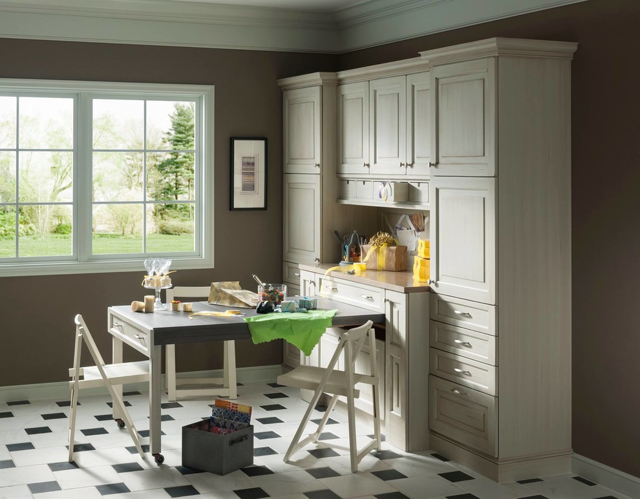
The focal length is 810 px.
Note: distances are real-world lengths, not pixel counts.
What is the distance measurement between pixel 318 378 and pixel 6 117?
9.72ft

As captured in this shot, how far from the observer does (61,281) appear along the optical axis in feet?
18.9

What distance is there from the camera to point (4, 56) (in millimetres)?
5480

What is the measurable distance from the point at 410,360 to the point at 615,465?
1.18 metres

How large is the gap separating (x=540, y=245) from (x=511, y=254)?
0.18 m

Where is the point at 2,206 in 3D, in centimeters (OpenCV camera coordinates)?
(-224, -30, 570)

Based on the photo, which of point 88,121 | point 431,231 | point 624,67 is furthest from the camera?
point 88,121

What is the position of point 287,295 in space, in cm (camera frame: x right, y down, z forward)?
(-25, 35, 621)

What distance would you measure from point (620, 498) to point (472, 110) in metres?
2.06

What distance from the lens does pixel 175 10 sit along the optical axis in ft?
19.2

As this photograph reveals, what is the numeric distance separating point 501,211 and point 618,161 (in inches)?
23.7

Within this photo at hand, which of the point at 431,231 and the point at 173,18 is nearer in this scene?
the point at 431,231

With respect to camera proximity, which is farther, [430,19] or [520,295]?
[430,19]

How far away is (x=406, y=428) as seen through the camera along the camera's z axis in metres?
4.53

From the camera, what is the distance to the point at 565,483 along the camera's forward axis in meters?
4.12

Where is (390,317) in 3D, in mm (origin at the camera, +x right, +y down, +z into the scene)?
(408, 389, 4648)

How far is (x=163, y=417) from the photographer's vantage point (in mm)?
5195

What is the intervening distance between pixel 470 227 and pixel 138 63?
2951 millimetres

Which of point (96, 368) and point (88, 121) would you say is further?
point (88, 121)

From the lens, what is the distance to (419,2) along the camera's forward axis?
209 inches

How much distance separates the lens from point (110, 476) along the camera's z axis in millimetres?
4121

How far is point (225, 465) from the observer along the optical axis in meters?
4.14

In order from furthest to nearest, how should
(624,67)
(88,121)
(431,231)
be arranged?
1. (88,121)
2. (431,231)
3. (624,67)
